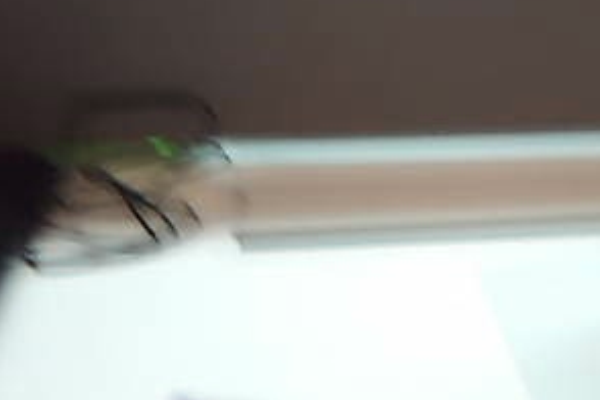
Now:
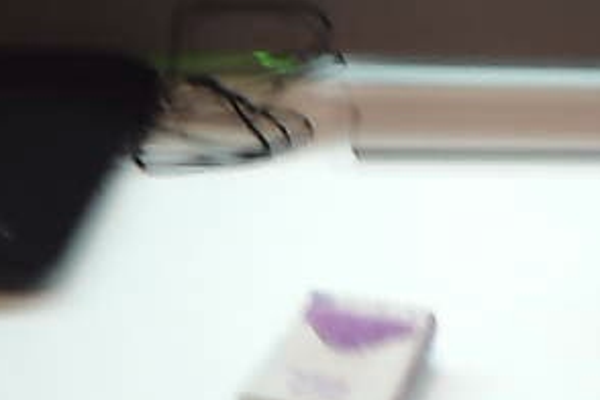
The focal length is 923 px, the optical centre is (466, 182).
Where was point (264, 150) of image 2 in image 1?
[151, 241]
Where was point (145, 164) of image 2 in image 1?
[36, 263]
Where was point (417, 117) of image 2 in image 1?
[300, 198]
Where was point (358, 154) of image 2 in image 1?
[241, 240]
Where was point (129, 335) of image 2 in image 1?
out of view
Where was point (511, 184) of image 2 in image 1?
[380, 265]
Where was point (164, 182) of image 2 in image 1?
[53, 281]
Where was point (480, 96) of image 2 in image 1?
[361, 172]
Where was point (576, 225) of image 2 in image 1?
[435, 304]
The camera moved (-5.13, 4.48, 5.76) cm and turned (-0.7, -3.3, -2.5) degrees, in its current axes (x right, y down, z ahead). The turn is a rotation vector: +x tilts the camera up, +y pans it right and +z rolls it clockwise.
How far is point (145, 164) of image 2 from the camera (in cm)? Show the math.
Match in image 1: (36, 263)
Lens distortion: small
Corrected for the turn = (36, 263) rotated by (0.7, 3.3, 2.5) degrees = (97, 233)
Disparity in y = 233 − 164 = 69 px
Pixels from centre = 233 − 182 = 51 px
Depth = (focal length × move down − pixels from centre × move ahead) / disparity = (923 × 4.48 − 51 × 5.76) / 69 = (4135.04 − 293.76) / 69 = 3841.28 / 69 = 55.7 cm
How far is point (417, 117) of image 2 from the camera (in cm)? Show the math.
Match in image 1: (300, 198)
Lens distortion: small
Corrected for the turn = (300, 198) rotated by (0.7, 3.3, 2.5) degrees = (354, 181)
Disparity in y = 181 − 117 = 64 px
Pixels from centre = 181 − 182 = -1 px
Depth = (focal length × move down − pixels from centre × move ahead) / disparity = (923 × 4.48 − (-1) × 5.76) / 64 = (4135.04 − (-5.76)) / 64 = 4140.8 / 64 = 64.7 cm
